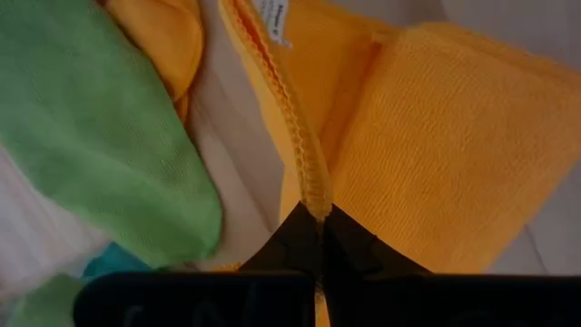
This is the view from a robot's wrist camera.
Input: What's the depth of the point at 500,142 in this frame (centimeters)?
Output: It's 12.9 cm away.
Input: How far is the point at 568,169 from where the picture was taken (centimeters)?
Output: The depth is 12.9 cm.
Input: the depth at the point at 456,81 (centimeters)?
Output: Close to 12.6 cm.
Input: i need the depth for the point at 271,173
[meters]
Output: 0.175 m, roughly.
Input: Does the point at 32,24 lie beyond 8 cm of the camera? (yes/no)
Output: Yes.
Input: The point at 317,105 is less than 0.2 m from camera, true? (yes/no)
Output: Yes.
